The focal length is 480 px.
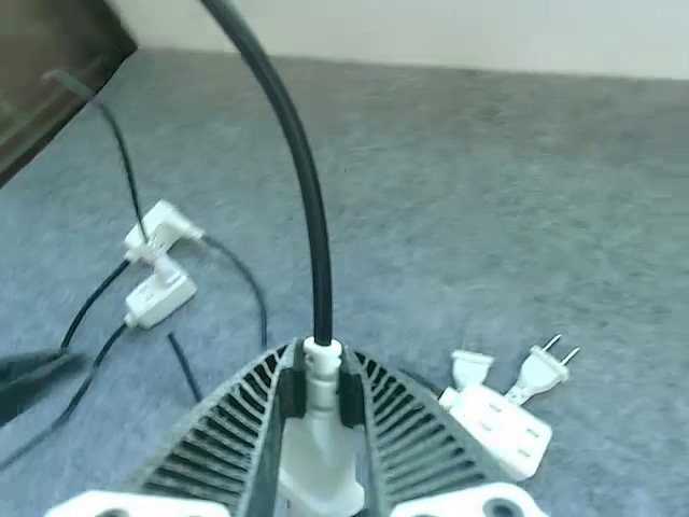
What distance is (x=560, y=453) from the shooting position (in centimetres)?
25.9

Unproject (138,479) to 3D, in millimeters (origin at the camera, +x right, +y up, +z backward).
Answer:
(-35, -36, -79)

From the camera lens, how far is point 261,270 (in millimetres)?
378

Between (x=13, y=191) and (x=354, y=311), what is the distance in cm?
42.5

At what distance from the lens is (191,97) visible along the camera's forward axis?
1.770 ft

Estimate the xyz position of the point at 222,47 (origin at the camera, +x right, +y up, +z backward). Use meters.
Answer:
(-0.161, 0.252, -0.582)

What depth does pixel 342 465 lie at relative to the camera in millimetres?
131

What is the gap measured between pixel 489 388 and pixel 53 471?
0.292 metres

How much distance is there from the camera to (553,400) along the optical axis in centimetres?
27.4

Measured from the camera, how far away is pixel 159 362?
353 mm

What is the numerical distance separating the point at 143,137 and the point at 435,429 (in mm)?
515

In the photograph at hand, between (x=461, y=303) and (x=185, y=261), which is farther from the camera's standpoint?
(x=185, y=261)

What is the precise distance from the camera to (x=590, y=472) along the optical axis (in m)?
0.250

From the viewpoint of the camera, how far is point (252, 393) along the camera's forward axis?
10.3cm

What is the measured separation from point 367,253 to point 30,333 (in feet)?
0.937

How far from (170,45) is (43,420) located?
0.476 meters

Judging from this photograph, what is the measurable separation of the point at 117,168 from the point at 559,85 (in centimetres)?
42.6

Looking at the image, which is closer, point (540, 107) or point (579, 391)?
point (579, 391)

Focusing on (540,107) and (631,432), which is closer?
(631,432)

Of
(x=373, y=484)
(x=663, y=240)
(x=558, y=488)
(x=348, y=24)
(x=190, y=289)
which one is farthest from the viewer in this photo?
(x=348, y=24)

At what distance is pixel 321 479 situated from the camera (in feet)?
0.429

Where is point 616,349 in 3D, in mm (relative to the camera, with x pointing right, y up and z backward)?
(149, -52, -281)

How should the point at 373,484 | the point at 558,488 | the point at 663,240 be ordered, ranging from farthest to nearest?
1. the point at 663,240
2. the point at 558,488
3. the point at 373,484
